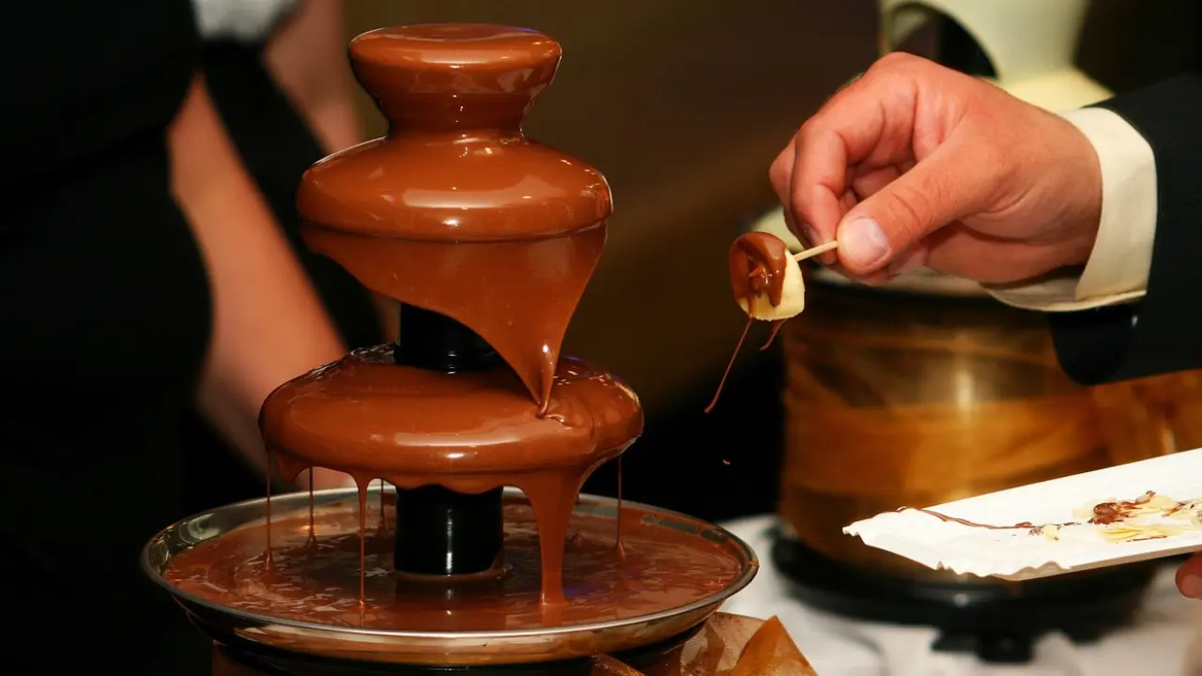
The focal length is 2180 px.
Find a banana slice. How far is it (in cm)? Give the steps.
Pixel: (766, 278)
Edges: (744, 235), (785, 319)
Size in pixels = √((785 - 744)² + (319 - 235)²) = 93 px
Real size ≈ 3.9 cm
Depth = focal length × real size / size in pixels = 2180 × 3.9 / 93 = 91.4 cm
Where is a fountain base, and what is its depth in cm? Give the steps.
Pixel: (446, 607)
Edges: (153, 578), (739, 589)
Size in pixels = √((739 - 153)² + (589 - 578)²) = 586 px
Real size ≈ 23.1 cm
Depth = focal length × real size / size in pixels = 2180 × 23.1 / 586 = 85.9 cm
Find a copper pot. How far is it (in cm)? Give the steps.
Pixel: (945, 407)
Edges: (786, 411), (1201, 401)
Size in pixels = √((1201 - 786)² + (411 - 401)²) = 415 px
Real size ≈ 24.7 cm
Depth = focal length × real size / size in pixels = 2180 × 24.7 / 415 = 129.7 cm
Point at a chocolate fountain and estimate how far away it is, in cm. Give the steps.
Pixel: (451, 414)
Edges: (441, 668), (470, 29)
Size in pixels = √((470 - 441)² + (668 - 29)²) = 640 px
Real size ≈ 24.8 cm
Depth = focal length × real size / size in pixels = 2180 × 24.8 / 640 = 84.5 cm
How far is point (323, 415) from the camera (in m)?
0.843
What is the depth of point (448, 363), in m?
0.880
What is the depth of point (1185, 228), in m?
1.197
